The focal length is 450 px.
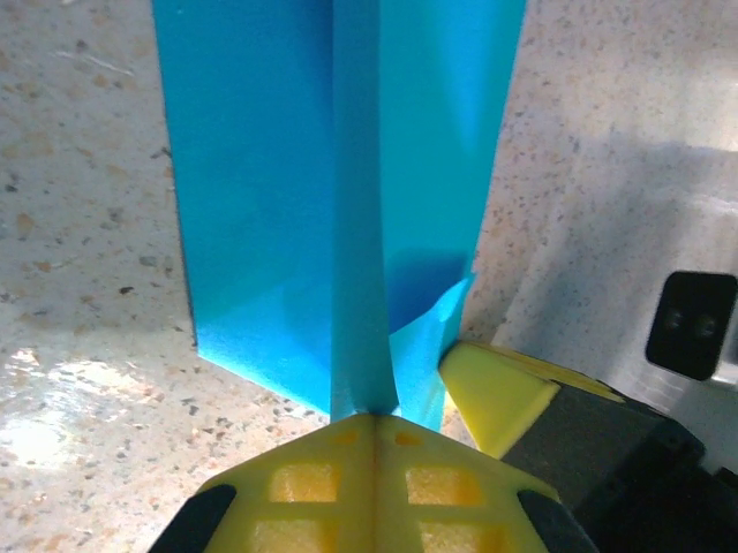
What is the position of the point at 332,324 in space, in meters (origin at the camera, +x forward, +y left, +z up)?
(0.114, 0.009, -0.012)

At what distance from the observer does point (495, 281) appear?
17.2 cm

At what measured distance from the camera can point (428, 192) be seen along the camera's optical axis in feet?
0.41

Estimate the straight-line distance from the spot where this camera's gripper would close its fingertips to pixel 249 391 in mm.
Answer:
40

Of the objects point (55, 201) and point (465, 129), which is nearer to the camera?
point (55, 201)

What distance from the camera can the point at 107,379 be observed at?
0.09m

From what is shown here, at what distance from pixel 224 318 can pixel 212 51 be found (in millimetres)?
55

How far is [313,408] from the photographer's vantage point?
134 mm

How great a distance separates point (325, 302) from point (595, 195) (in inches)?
5.63

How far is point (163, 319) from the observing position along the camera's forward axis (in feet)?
0.31

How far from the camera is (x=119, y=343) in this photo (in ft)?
0.30

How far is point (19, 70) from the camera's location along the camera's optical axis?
0.213 feet

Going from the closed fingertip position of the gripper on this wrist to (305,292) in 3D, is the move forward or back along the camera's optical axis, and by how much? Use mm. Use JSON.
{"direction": "forward", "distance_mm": 21}

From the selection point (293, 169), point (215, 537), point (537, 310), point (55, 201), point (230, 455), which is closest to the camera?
point (215, 537)

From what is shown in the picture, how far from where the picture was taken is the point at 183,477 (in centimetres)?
11.4

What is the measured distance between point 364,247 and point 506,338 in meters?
0.11

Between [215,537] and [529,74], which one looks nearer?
[215,537]

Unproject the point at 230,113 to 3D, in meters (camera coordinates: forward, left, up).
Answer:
(0.086, 0.027, 0.031)

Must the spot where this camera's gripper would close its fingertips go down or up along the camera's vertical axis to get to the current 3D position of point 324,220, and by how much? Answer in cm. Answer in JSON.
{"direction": "up", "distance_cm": 4.8}

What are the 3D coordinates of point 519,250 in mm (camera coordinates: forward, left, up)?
(174, -59, 10)

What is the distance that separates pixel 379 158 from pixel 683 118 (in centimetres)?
20.1

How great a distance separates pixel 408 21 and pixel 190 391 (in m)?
0.10

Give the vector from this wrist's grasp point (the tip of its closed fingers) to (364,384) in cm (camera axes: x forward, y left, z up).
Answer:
(1.0, 0.2, 0.9)

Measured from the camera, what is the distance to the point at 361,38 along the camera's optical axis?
95mm

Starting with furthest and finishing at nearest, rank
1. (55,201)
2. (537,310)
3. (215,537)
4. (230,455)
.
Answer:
(537,310), (230,455), (55,201), (215,537)

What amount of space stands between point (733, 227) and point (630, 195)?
25.8 cm

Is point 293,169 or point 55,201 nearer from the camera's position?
point 55,201
